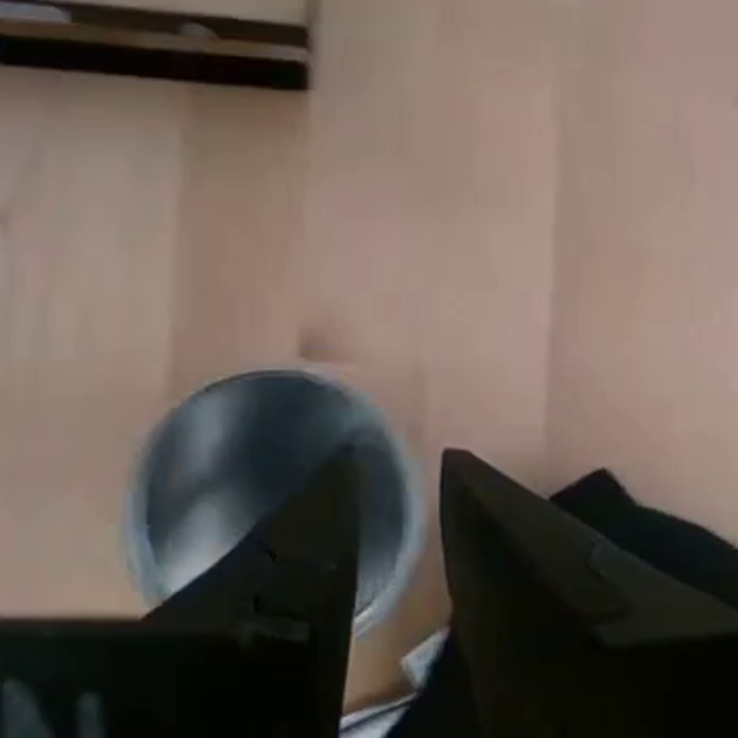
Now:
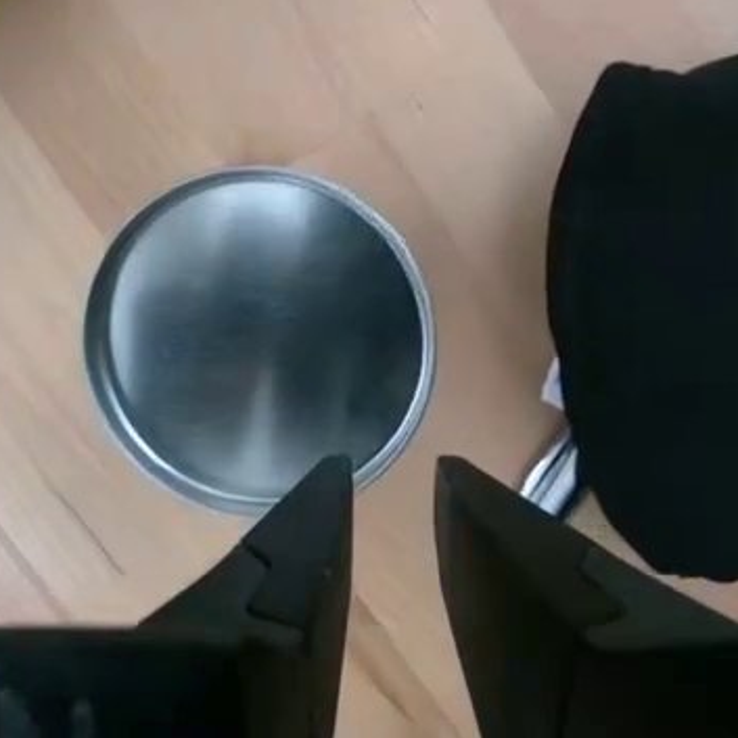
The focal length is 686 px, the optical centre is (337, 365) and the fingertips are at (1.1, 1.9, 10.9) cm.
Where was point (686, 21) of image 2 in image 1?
[656, 462]
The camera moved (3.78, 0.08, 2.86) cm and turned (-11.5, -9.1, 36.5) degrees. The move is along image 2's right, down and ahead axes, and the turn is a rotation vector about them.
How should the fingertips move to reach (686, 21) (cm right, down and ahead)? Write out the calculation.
Match in image 1: (656, 462)
Lens distortion: small
Corrected for the turn = (656, 462) rotated by (11.5, 9.1, -36.5) degrees = (752, 65)
Shift in x = 752 − 686 = 66 px
Pixels from centre = 752 − 337 = 415 px
Depth = (focal length × move right − pixels from centre × move ahead) ÷ shift = (686 × 3.78 − 415 × 2.86) ÷ 66 = (2593.08 − 1186.9) ÷ 66 = 1406.18 ÷ 66 = 21.3 cm
Right of the camera ≈ 11.0 cm
Down from the camera ≈ -10.9 cm
Offset = (right, down, depth) − fingertips = (11.0, -10.9, 21.3) − (1.1, 1.9, 10.9) = (9.9, -12.8, 10.4) cm
Between the fingers? no
